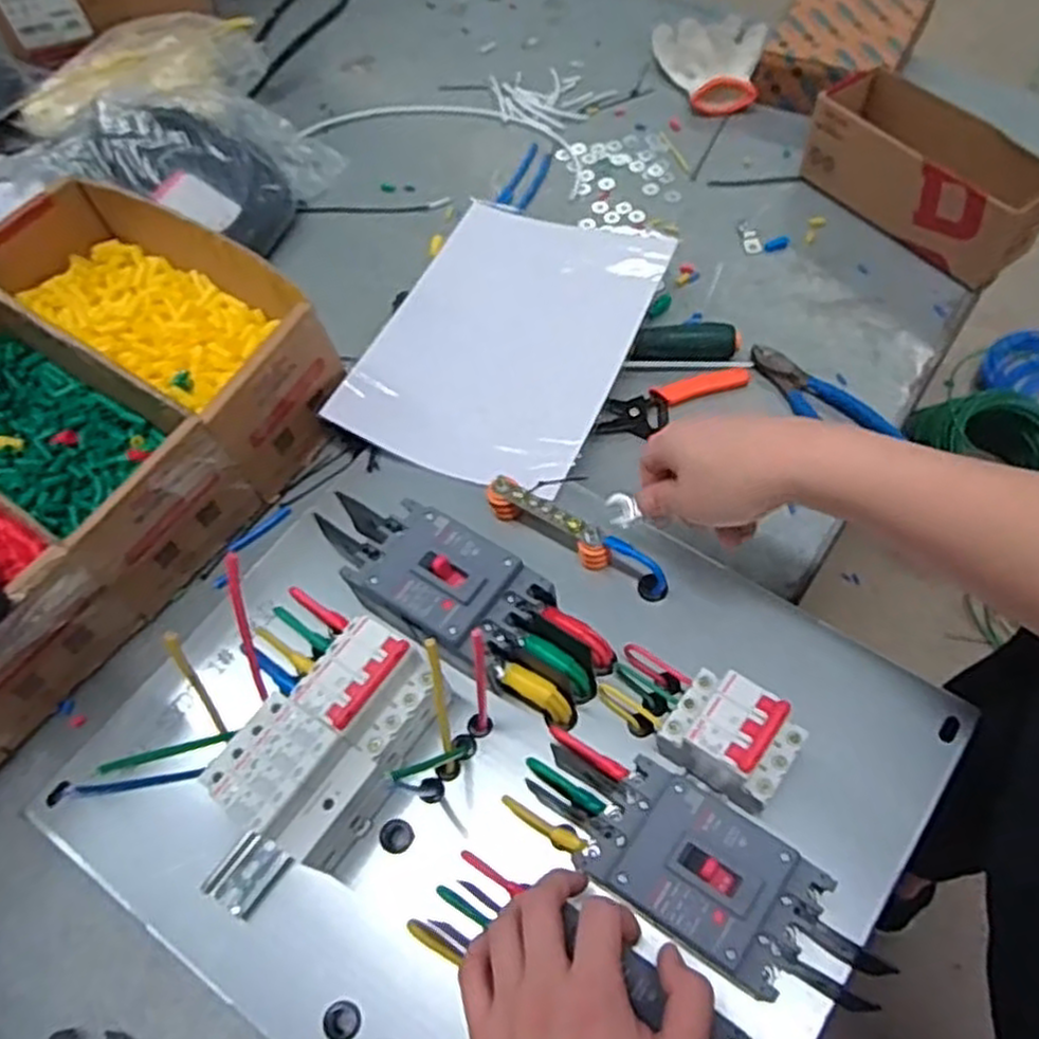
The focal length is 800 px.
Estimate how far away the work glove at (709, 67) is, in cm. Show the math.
Endpoints: (650, 39), (767, 39)
Physical span ≈ 13.0 cm
Span in pixels = 767 − 650 = 117 px
Distance from the camera = focal length × physical span / span in pixels = 800 × 13.0 / 117 = 88.9 cm
